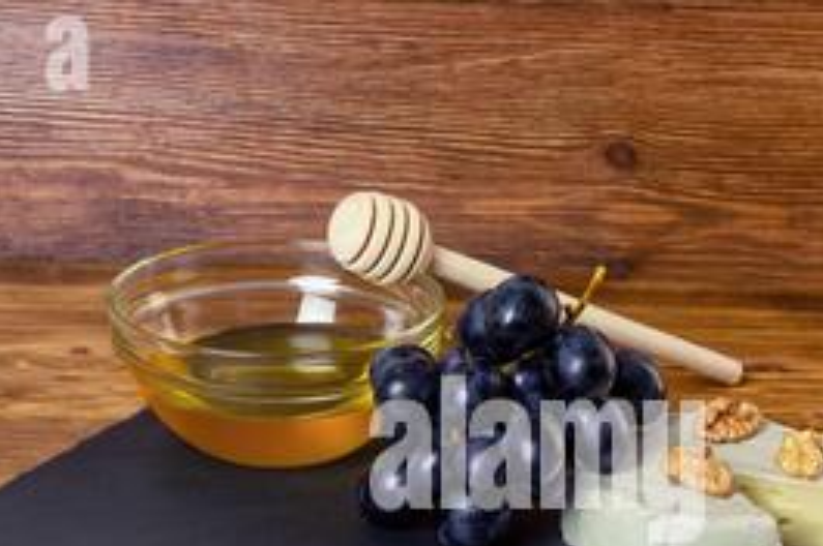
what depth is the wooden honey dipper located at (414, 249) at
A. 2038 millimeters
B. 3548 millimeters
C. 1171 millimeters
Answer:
C. 1171 millimeters
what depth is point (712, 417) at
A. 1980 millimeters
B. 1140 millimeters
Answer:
B. 1140 millimeters
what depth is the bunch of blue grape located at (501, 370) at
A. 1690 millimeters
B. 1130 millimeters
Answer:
B. 1130 millimeters
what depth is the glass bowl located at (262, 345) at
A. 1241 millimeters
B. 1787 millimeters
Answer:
A. 1241 millimeters
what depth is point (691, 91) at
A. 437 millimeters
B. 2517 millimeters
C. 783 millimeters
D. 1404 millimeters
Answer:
D. 1404 millimeters
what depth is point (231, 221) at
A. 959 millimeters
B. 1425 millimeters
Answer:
B. 1425 millimeters
